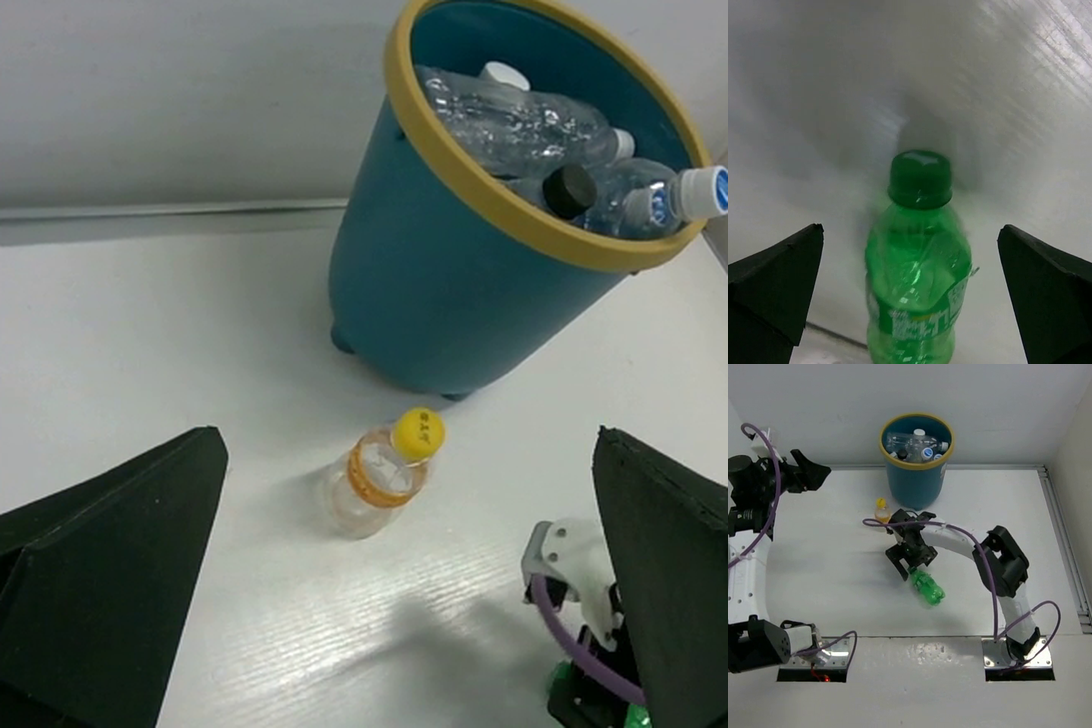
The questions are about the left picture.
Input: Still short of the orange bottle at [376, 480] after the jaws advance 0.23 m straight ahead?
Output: No.
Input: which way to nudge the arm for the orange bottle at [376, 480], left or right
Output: left
